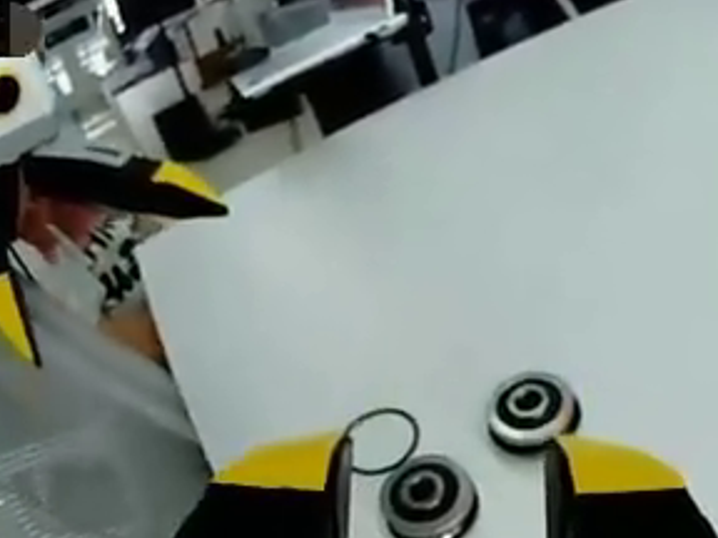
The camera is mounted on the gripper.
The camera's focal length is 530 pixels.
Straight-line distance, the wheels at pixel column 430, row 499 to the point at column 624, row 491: 5.9 in.
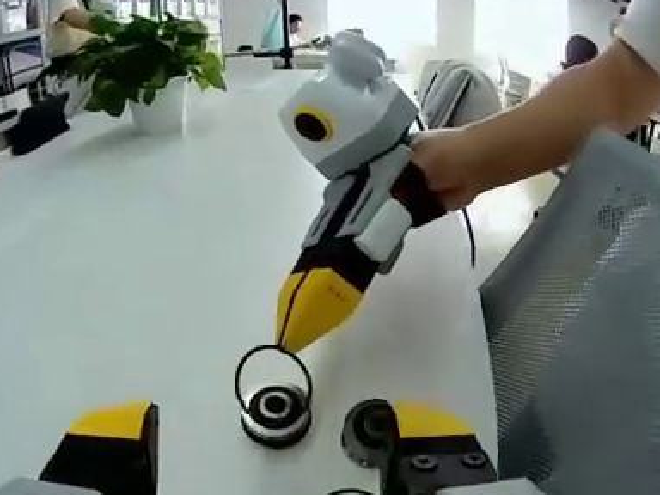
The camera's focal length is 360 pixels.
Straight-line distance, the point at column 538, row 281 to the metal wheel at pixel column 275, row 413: 9.3 in.
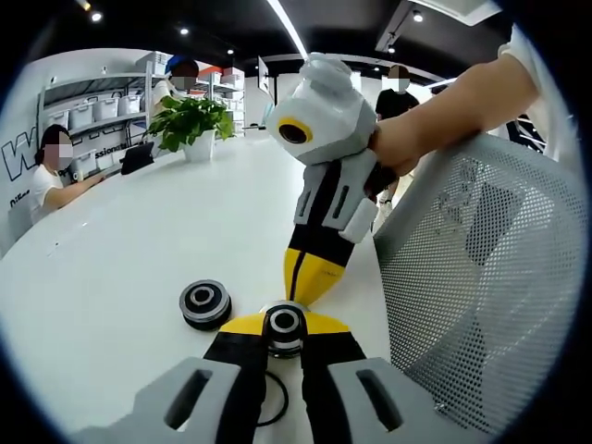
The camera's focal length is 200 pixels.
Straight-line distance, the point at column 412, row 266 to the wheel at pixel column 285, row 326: 5.7 in.
